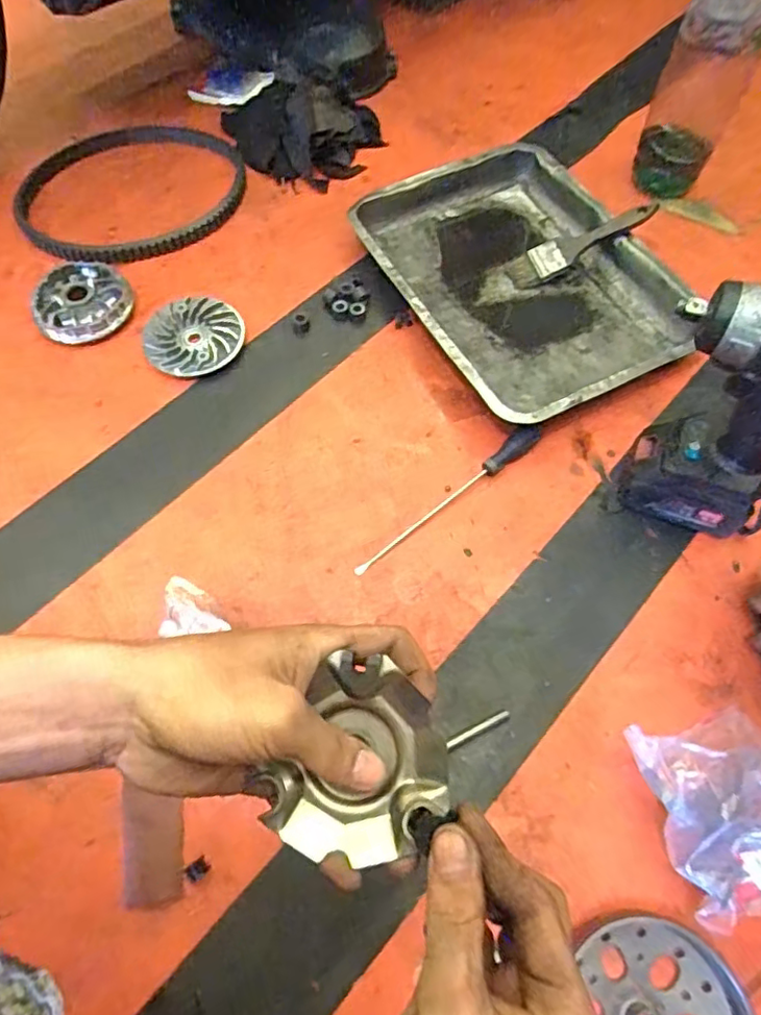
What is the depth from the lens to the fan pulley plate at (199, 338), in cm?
70.3
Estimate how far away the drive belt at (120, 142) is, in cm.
80.3
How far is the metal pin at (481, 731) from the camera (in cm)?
51.8
